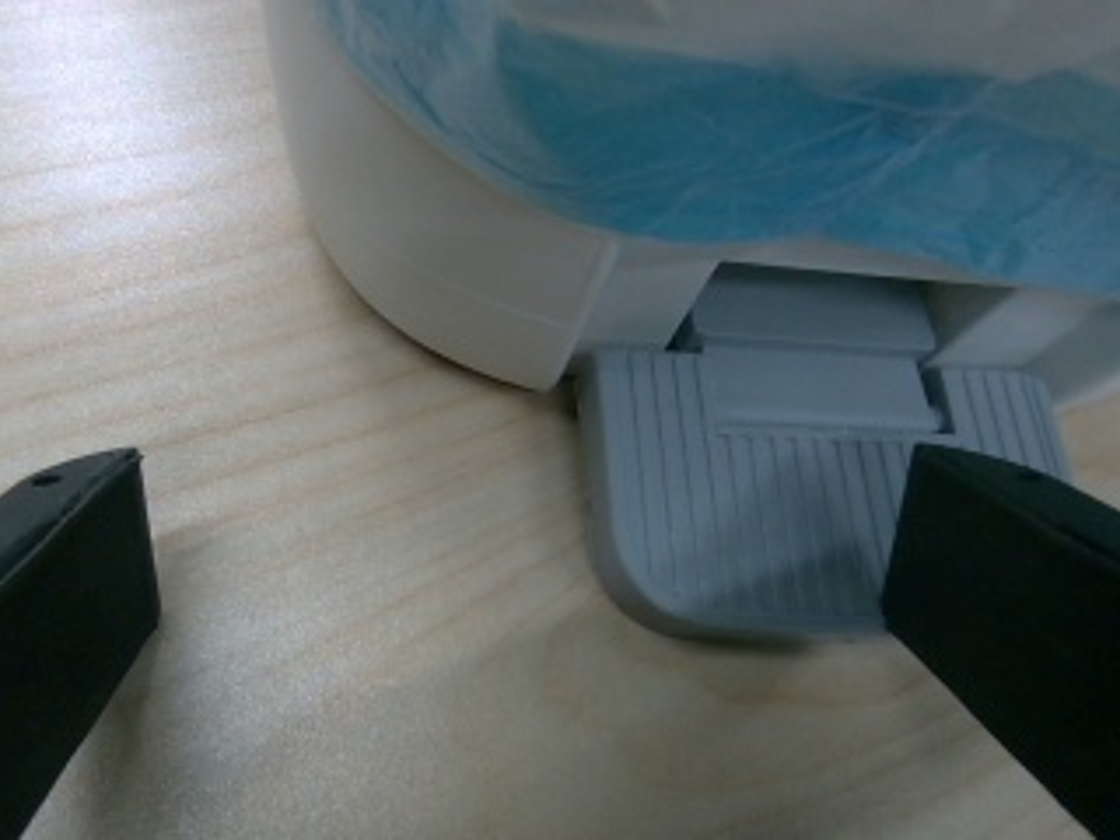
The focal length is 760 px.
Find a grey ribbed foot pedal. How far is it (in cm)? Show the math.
Location: (750, 509)
Edge pixels: (582, 455), (1062, 455)
Size in the image = 1062 − 582 = 480 px
Real size ≈ 6.2 cm
Distance from the camera = focal length × real size ÷ size in the image = 760 × 6.2 ÷ 480 = 9.8 cm
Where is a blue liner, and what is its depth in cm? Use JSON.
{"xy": [834, 159], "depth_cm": 6.5}
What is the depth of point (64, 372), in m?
0.12
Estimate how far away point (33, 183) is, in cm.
13.1
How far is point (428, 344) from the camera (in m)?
0.12
